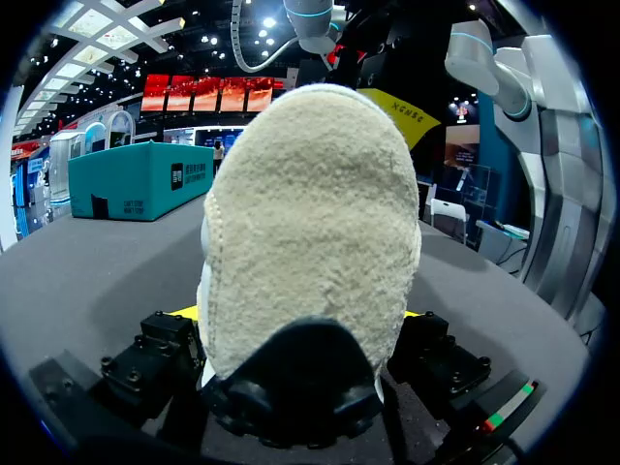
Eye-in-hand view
Where along the depth axis is the point at (464,198), counting from the camera in m? Tell me briefly. -> 1.91 metres from the camera.
What's the spatial distance between the point at (464,198) and the point at (469,172) in m? Tell me briefly. -> Just about 0.39 metres.
Find the difference in distance from the camera, the point at (164,122) versus the point at (335,81). Measure in m. Tell me briefly. -> 4.00 metres more distance.
How far back from the lens is the point at (225,236) in m? Tell me briefly. -> Roughly 0.05 metres from the viewpoint.
which one closer to camera, the point at (140,200) or the point at (462,188)? Tell me briefly. -> It looks like the point at (140,200) is nearer.
Depth reading at the point at (469,172) in m? Tell me briefly. -> About 1.91 metres.
